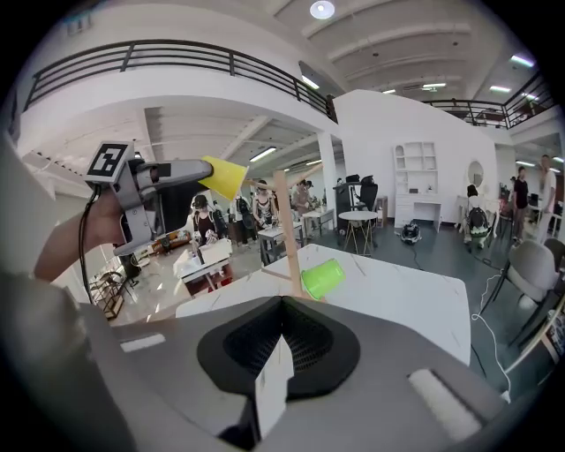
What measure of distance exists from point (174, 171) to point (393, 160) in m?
3.87

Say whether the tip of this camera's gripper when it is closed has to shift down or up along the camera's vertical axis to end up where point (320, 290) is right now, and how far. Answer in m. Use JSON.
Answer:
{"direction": "down", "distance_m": 0.070}

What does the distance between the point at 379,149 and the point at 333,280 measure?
3802 mm

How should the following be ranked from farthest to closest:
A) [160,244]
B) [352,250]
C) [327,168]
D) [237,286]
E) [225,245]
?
[160,244], [327,168], [352,250], [225,245], [237,286]

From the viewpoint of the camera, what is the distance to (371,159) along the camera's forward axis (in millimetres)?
2773

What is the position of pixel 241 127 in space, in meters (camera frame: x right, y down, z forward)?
(-0.865, -2.132, 2.331)

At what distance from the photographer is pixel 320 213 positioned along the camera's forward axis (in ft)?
9.43

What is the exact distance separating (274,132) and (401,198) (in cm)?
329.4

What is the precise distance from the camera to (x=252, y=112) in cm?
159.9

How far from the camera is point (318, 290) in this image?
0.25 m

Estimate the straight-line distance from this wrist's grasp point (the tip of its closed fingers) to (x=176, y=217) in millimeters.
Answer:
205

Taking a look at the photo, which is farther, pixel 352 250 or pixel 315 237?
pixel 315 237

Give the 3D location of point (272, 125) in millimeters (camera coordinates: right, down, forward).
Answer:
(-231, -2298, 2521)

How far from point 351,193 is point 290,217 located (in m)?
2.50

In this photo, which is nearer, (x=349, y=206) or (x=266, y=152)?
(x=349, y=206)

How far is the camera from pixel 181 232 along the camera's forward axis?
4.94 m

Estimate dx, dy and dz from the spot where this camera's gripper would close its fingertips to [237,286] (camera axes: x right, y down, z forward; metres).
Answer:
(-0.166, 0.168, 0.372)

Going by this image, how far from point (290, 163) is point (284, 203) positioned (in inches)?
223.08

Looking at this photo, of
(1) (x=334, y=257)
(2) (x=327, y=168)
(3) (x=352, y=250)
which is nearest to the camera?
(1) (x=334, y=257)

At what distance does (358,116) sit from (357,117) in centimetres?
3.3

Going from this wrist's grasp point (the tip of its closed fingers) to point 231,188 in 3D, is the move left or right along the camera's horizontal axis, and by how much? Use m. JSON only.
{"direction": "left", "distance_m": 0.073}

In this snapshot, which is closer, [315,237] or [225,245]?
[225,245]

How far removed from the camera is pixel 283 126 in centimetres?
265.3

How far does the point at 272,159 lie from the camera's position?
14.667 feet

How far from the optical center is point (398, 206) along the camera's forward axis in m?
2.29

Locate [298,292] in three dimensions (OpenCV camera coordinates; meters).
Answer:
(0.036, 0.143, 0.284)

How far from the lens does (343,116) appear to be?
2826 mm
